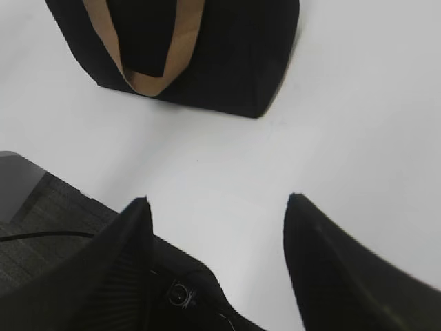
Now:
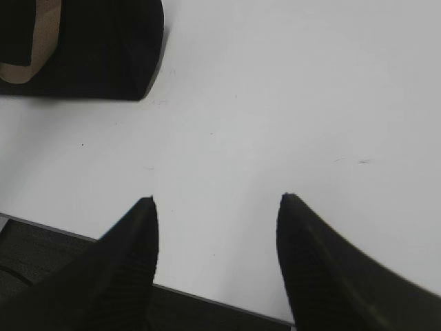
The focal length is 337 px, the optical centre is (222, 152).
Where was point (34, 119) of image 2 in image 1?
[159, 125]
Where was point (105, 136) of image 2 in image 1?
[221, 154]
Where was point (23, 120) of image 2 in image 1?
[149, 124]
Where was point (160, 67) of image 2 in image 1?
[283, 78]
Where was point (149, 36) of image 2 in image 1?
[278, 49]
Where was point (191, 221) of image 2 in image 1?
hidden
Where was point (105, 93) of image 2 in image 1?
[225, 108]
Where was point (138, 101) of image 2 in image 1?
[256, 118]
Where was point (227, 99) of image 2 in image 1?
[354, 131]
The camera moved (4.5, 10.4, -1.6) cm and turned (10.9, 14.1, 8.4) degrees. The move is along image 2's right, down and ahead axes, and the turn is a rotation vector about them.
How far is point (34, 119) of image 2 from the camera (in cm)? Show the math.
In image 1: (159, 125)
Lens distortion: small
Corrected for the turn = (159, 125) rotated by (-10.9, -14.1, -8.4) degrees = (68, 207)
Parallax in y = 207 - 119 = 88 px
Pixels from centre = 207 - 152 = 55 px
Depth = (focal length * move down - pixels from centre * move ahead) / parallax = (337 * 10.4 - 55 * (-1.6)) / 88 = (3504.8 - (-88)) / 88 = 3592.8 / 88 = 40.8 cm
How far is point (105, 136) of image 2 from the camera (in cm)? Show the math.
In image 1: (221, 154)
Lens distortion: small
Corrected for the turn = (221, 154) rotated by (-10.9, -14.1, -8.4) degrees = (141, 227)
Parallax in y = 227 - 136 = 91 px
Pixels from centre = 227 - 152 = 75 px
Depth = (focal length * move down - pixels from centre * move ahead) / parallax = (337 * 10.4 - 75 * (-1.6)) / 91 = (3504.8 - (-120)) / 91 = 3624.8 / 91 = 39.8 cm
